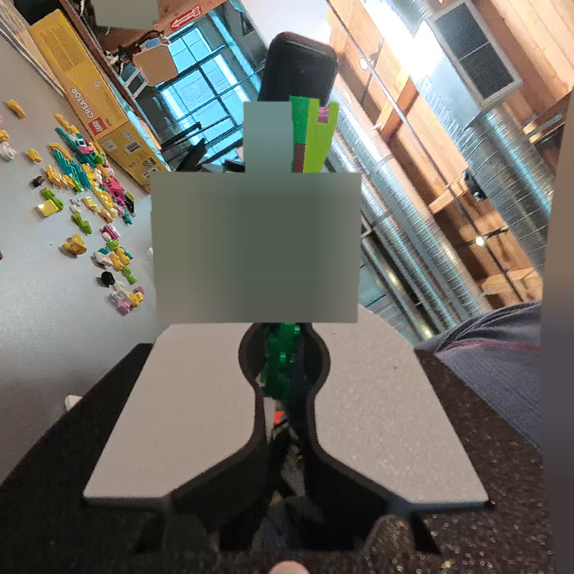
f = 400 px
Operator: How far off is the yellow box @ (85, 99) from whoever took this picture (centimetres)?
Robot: approximately 59.0cm
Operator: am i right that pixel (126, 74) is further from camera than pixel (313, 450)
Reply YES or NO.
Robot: YES
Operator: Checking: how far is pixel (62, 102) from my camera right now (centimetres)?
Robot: approximately 54.4cm
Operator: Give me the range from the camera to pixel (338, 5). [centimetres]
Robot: approximately 470.4cm
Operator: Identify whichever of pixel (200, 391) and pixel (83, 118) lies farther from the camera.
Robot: pixel (83, 118)
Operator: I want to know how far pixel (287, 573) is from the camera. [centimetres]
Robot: approximately 5.0cm
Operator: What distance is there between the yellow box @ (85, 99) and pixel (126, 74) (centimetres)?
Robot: approximately 294.8cm
